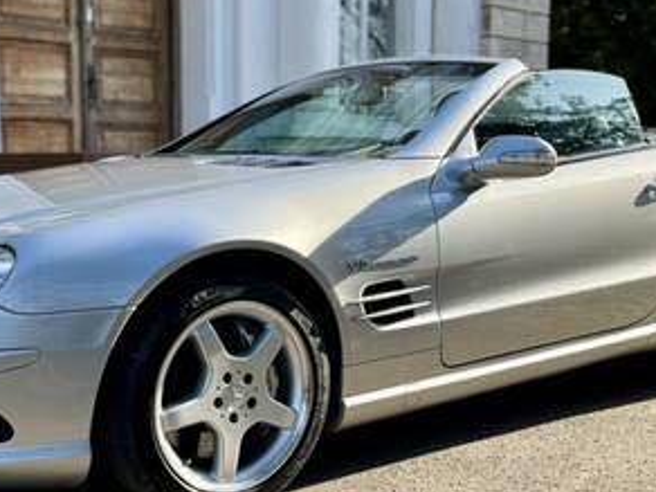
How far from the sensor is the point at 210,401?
3.23 m

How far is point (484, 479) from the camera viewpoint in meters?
3.72

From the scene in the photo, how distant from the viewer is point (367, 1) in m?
12.3

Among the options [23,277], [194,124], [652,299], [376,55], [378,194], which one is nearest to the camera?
[23,277]

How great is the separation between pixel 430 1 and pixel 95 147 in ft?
14.9

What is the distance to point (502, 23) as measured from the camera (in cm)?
1283

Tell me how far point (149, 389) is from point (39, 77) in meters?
6.81

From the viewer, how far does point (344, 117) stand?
172 inches

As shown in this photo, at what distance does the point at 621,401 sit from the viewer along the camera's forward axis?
4.73m

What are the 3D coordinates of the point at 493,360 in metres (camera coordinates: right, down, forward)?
(0.56, 0.39, 3.95)

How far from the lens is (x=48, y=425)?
2.97 meters

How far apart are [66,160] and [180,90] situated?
73.6 inches

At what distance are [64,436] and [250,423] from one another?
578mm

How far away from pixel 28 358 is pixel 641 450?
2.22m

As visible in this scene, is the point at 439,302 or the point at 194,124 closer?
the point at 439,302

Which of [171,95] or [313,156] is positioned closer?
[313,156]

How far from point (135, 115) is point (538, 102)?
21.1 ft

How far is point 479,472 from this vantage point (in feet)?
12.4

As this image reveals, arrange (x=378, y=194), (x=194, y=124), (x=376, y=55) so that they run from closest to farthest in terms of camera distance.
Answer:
(x=378, y=194) → (x=194, y=124) → (x=376, y=55)

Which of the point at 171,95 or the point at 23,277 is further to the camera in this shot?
the point at 171,95

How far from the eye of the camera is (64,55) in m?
9.58

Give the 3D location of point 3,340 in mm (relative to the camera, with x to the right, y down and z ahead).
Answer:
(-823, 239, 2897)

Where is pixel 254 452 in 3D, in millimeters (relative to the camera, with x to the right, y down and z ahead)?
(-218, 617, 3434)
